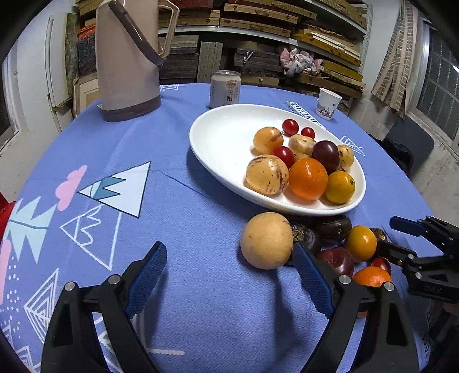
To push the paper cup at x=328, y=103 closer to the drink can at x=225, y=88, which way in the camera image should the gripper shove it, right or left?
Left.

A robot reported the paper cup at x=328, y=103 as the more distant object compared with the tan round fruit at x=267, y=241. Was that report accurate?
Yes.

Suppose the paper cup at x=328, y=103 and the tan round fruit at x=267, y=241 were aligned directly in front of the lens, one behind the other. Which would be hidden, the paper cup at x=328, y=103 or the tan round fruit at x=267, y=241?
The paper cup.

Which edge of the photo, left or right, is the paper cup at x=328, y=103 nearer to?
Right.

